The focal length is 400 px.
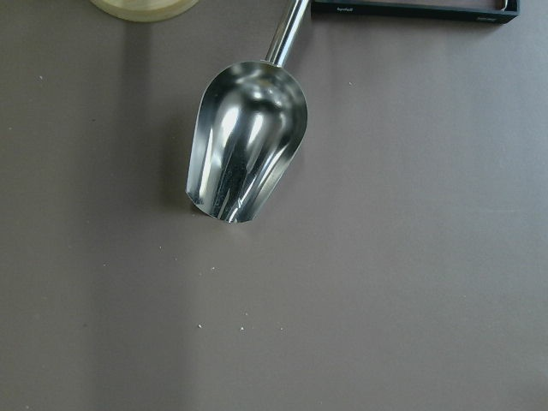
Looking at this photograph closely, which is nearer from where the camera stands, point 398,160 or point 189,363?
point 189,363

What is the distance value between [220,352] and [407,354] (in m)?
0.180

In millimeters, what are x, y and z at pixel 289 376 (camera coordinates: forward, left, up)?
(376, -14, -164)

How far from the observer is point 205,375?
37.2 centimetres

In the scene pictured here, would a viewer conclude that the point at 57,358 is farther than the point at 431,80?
No

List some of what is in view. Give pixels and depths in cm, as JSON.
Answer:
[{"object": "metal scoop", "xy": [247, 141], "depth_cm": 36.5}]

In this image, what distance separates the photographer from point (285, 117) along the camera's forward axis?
365mm

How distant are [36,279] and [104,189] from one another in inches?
4.09

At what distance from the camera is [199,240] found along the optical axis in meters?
0.380

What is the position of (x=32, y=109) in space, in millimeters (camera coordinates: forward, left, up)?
(378, 232, 91)

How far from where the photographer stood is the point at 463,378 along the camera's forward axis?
0.386 metres

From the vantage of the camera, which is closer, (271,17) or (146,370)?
(146,370)

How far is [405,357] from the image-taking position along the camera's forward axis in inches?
15.12

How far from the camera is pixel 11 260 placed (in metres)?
0.368

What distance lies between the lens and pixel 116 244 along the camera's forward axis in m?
0.375

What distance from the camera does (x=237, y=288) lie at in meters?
0.379

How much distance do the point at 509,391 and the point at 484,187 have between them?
0.667 feet

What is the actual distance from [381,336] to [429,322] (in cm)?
5.0
